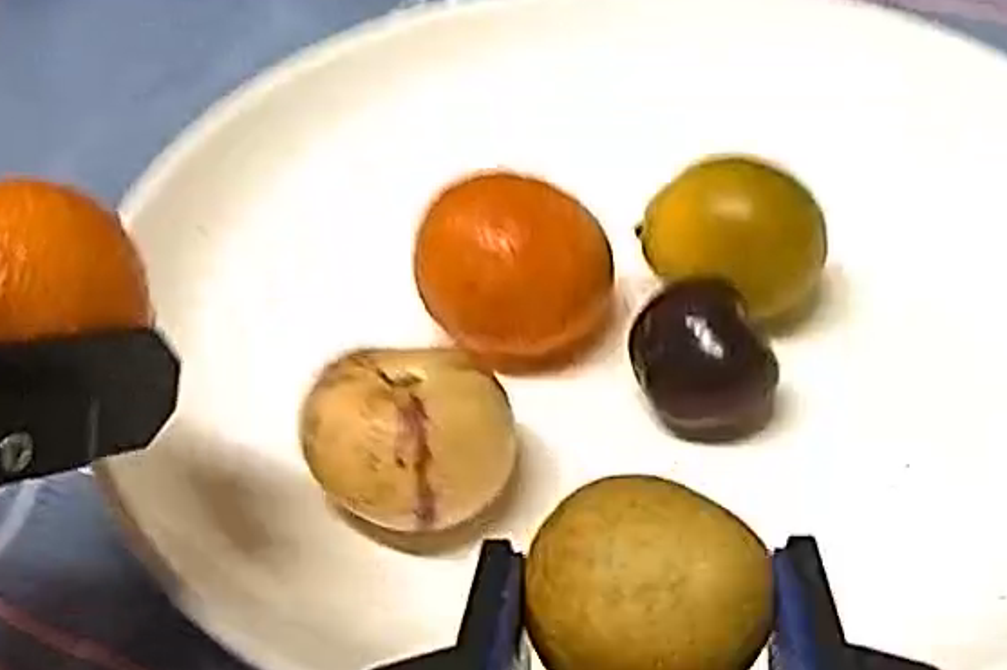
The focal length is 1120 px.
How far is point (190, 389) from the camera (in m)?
0.24
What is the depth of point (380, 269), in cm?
27.7
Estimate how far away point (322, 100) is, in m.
0.30
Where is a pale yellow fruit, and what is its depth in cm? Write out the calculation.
Position in the image: (404, 437)
Edge pixels: (301, 440), (516, 440)
Size in the image = 516 − 301 = 215 px
True size ≈ 4.2 cm
Distance from the camera = focal length × true size ÷ size in the image = 1120 × 4.2 ÷ 215 = 21.9 cm
